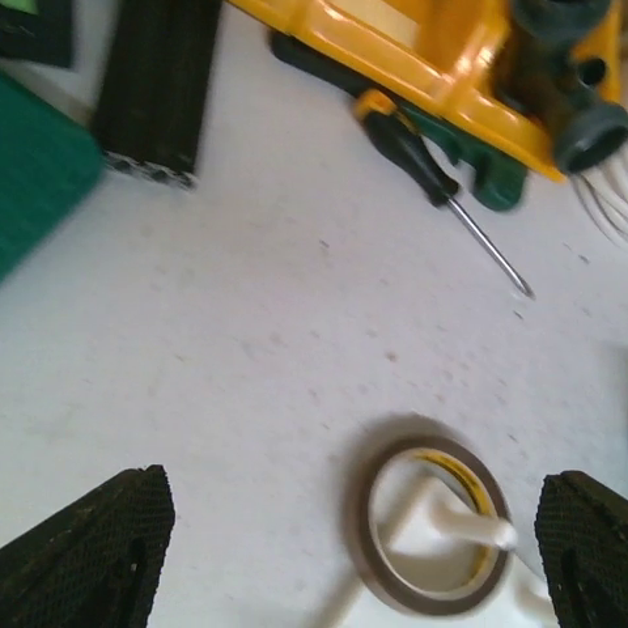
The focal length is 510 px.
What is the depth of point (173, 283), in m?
0.290
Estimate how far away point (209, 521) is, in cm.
26.8
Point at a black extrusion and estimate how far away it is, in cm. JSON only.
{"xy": [155, 90], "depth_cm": 29.2}
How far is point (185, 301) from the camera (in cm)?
29.0
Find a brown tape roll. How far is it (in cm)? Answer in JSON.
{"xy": [466, 474], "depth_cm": 31.7}
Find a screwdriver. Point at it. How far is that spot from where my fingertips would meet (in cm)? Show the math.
Where the fingertips would meet: pixel (360, 499), depth ≈ 9.5 cm
Screwdriver: pixel (393, 134), depth ≈ 35.7 cm
Forward = object depth - fingertip depth = 35.7 - 9.5 = 26.2 cm
Right of the fingertips ≈ 2.5 cm
Down from the fingertips ≈ -16.4 cm
Distance = √(forward² + right² + down²) = √(26.2² + 2.5² + (-16.4)²) = 31.0 cm
